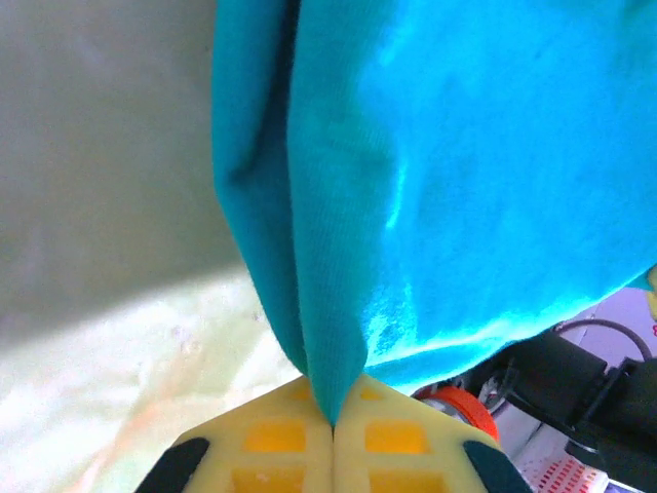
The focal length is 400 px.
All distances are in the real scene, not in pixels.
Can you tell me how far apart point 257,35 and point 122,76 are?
29mm

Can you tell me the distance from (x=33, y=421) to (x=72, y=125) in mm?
74

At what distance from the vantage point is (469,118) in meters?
0.126

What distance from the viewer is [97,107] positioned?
0.264 ft

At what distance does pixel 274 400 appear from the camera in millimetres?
77

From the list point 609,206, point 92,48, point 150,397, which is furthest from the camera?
point 609,206

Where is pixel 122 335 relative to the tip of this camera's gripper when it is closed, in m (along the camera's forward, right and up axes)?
(0.010, -0.055, 0.006)

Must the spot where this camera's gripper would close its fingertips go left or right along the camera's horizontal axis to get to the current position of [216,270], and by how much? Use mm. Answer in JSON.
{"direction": "left", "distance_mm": 34}

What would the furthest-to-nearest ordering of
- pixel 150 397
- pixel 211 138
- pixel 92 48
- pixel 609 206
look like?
pixel 609 206 > pixel 150 397 > pixel 211 138 > pixel 92 48

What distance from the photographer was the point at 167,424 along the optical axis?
0.129 meters

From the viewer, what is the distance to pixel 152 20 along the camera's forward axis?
81 millimetres

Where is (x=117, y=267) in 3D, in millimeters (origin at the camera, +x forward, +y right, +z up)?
(97, -51, -5)

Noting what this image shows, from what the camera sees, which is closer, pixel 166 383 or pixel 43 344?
pixel 43 344

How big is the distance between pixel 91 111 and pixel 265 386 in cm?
11.2

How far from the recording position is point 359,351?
8.6 cm

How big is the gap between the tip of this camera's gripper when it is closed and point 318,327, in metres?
0.021

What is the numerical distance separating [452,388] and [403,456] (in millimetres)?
221

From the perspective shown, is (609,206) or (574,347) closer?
(609,206)

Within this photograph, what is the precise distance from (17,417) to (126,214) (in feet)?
0.185

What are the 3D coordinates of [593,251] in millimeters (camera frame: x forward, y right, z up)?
(156, 103, -2)

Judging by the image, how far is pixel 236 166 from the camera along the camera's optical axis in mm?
90

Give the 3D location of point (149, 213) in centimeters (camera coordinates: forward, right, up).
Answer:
(9.7, -4.3, 0.8)

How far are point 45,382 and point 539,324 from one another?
0.512 feet

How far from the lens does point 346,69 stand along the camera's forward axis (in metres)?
0.081

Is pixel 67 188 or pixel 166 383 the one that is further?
pixel 166 383

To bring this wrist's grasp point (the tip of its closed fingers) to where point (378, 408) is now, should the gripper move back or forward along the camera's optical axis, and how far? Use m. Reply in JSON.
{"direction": "back", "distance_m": 0.021}

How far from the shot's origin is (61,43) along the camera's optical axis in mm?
73
